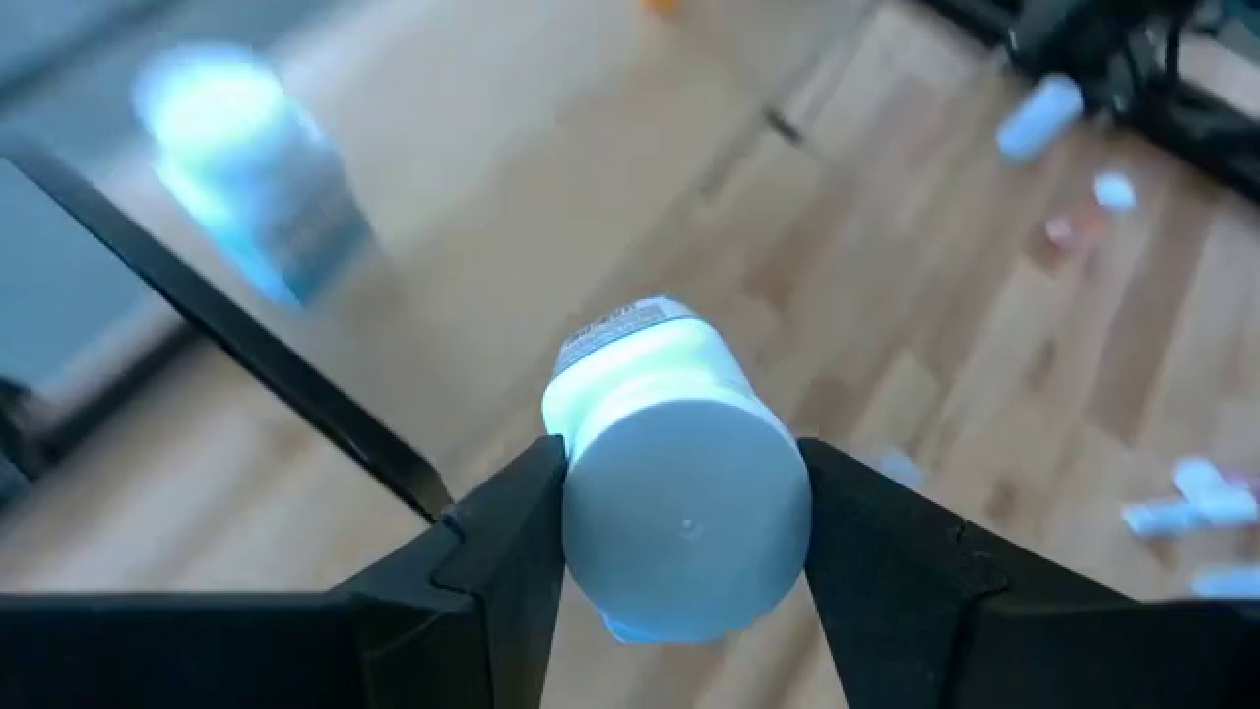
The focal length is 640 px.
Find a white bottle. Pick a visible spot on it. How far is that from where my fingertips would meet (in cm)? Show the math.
Where the fingertips would meet: at (693, 471), depth ≈ 11.0 cm
White bottle: at (690, 479), depth ≈ 9.1 cm
Forward = object depth − fingertip depth = 9.1 − 11.0 = -1.9 cm
Right of the fingertips ≈ -0.2 cm
Down from the fingertips ≈ -0.2 cm
Straight-line distance = √(forward² + right² + down²) = √((-1.9)² + (-0.2)² + (-0.2)²) = 1.9 cm
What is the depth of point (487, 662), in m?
0.06
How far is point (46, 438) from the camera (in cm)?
34.5
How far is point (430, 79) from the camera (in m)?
0.31
